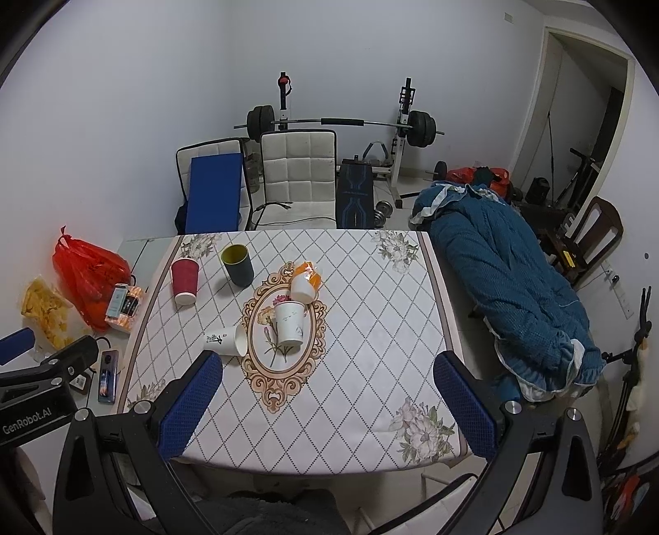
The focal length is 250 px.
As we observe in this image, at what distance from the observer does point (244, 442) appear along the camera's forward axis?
1.400 ft

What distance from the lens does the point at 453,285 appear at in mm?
1558

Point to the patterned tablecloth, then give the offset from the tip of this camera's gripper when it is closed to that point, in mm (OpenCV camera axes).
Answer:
(371, 329), offset (104, 84, 468)

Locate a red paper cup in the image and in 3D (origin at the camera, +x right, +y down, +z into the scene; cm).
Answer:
[184,281], at (-37.9, 0.4, 60.1)

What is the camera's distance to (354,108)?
1.828 metres

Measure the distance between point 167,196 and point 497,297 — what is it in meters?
1.772

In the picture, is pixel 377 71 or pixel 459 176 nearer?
pixel 377 71

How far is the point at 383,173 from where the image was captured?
226.9cm

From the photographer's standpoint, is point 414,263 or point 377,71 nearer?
point 414,263

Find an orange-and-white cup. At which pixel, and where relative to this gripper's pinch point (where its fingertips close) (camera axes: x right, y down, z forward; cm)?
(305, 283), offset (-5.3, -2.8, 47.0)

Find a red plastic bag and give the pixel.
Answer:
(87, 272)

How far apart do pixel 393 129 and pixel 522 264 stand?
1624 mm

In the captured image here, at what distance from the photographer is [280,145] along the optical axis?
1165mm

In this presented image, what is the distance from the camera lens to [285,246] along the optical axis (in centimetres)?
76.3

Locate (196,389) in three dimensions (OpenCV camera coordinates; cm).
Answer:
(-5.2, 4.3, 8.4)

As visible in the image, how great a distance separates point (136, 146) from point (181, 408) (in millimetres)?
1207

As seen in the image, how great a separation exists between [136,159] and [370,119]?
1896mm

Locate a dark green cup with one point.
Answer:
(238, 264)

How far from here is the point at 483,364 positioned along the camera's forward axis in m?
1.237

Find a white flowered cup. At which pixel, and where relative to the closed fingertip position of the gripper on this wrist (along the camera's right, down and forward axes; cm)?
(289, 322), offset (-8.2, 5.6, 41.1)

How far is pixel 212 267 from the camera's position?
70.9cm

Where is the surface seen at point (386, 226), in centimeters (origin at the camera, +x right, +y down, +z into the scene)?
(46.2, -41.8, 191.9)
